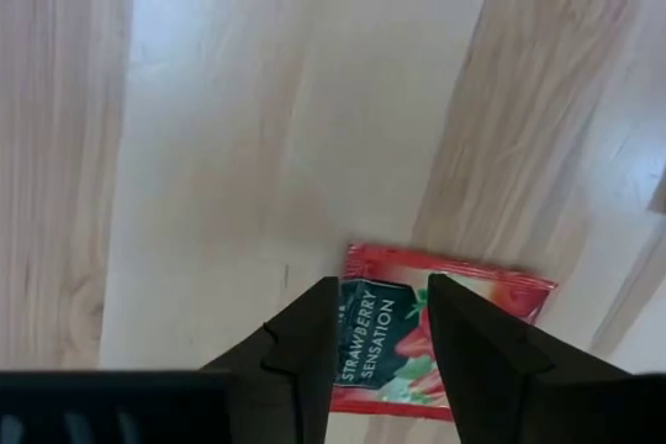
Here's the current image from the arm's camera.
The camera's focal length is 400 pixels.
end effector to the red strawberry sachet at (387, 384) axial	2.2 cm
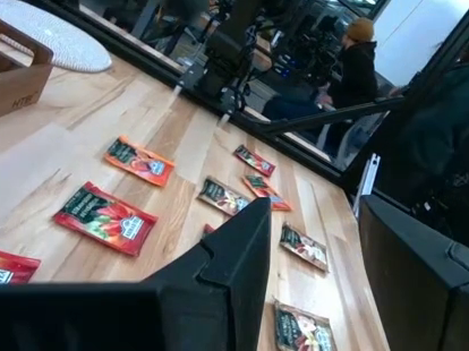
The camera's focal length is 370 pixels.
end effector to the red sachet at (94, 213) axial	19.0 cm
